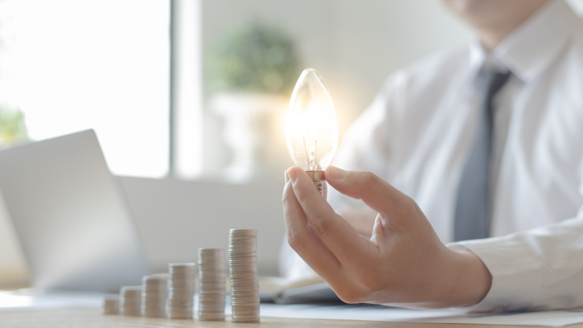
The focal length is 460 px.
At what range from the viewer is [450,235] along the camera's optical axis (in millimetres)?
1169

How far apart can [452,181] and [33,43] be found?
6.64ft

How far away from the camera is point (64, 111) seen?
2.28m

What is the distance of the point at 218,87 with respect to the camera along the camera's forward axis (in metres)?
2.63

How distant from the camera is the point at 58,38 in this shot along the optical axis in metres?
2.30

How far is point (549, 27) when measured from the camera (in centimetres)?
119

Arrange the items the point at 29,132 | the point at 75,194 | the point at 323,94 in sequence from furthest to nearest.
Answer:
the point at 29,132 > the point at 75,194 > the point at 323,94

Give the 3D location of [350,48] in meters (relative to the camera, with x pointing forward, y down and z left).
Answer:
(3.34, -0.83, -0.42)

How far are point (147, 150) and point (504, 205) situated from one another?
2.01m

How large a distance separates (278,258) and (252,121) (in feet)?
2.74

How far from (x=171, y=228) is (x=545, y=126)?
177 cm

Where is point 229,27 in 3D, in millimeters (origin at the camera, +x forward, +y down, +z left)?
(2768, -818, 369)

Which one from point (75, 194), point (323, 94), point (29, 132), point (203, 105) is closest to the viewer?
point (323, 94)

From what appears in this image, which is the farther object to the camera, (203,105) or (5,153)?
(203,105)

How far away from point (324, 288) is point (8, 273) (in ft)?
5.09

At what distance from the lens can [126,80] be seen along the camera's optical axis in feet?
8.37

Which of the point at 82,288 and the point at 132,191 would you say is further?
the point at 132,191

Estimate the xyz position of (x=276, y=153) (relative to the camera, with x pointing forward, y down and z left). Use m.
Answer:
(3.01, -0.07, 0.09)

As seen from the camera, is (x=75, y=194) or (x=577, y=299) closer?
(x=577, y=299)

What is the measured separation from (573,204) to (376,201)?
830mm

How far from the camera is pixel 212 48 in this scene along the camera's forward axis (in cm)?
271

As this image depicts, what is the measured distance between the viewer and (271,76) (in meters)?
2.62

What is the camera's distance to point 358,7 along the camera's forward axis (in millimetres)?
3352
